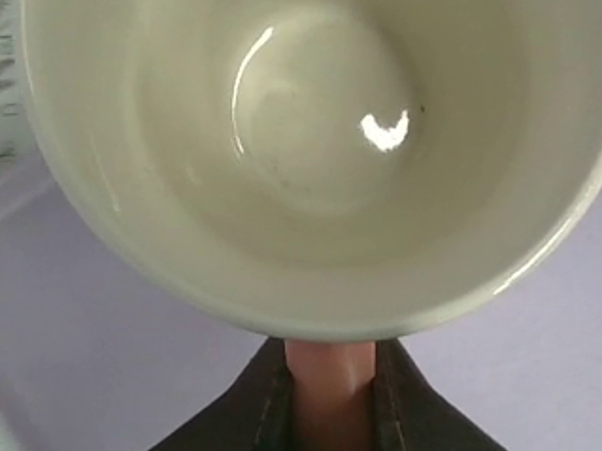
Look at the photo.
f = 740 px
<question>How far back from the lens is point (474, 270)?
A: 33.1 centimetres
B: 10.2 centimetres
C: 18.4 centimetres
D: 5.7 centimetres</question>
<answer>B</answer>
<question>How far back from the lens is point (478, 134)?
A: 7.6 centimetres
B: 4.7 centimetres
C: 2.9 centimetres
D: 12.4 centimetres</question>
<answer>D</answer>
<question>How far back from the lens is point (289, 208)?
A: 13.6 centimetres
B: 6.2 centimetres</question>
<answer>A</answer>
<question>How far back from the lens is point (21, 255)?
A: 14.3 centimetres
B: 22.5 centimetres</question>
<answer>B</answer>
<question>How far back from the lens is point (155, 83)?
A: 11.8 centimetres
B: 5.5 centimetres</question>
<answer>A</answer>
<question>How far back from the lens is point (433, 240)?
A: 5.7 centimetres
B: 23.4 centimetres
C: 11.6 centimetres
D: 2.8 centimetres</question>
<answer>C</answer>
